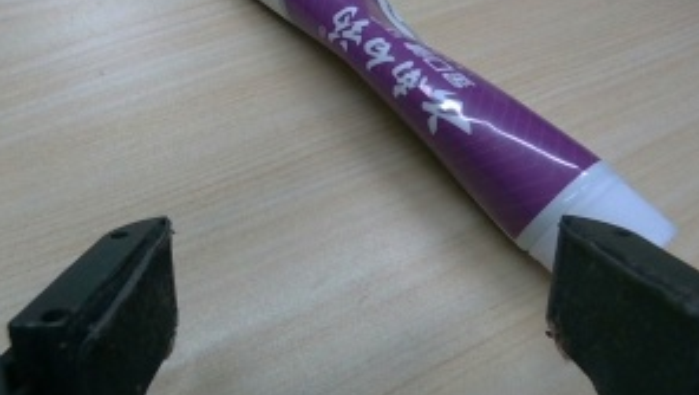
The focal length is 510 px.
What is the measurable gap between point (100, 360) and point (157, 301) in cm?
2.1

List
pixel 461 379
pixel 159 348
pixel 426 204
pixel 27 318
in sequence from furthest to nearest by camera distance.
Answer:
pixel 426 204, pixel 461 379, pixel 159 348, pixel 27 318

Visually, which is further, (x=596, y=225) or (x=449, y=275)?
(x=449, y=275)

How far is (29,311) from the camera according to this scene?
0.205ft

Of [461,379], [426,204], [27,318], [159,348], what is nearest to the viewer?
[27,318]

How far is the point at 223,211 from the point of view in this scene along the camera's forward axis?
144 millimetres

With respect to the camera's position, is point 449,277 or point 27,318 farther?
point 449,277

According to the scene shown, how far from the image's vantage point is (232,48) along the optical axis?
17.9cm

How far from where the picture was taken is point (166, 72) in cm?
17.0

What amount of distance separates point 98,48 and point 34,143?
4.3 cm

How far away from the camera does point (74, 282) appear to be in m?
0.069

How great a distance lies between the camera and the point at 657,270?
74 millimetres

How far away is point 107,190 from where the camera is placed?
0.472ft

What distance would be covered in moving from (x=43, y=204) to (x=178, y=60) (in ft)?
0.215

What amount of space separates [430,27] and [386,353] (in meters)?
0.124

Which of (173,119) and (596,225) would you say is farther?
(173,119)

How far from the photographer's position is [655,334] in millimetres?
71

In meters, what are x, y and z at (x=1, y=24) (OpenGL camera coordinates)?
(-0.122, 0.061, -0.174)

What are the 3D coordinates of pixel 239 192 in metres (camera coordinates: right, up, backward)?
(-0.032, 0.001, -0.148)

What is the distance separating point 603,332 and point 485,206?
6.2 cm

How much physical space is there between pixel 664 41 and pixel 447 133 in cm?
12.0

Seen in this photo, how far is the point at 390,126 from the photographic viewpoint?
6.56 inches

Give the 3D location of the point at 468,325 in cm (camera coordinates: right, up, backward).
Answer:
(3.1, -3.3, -13.3)
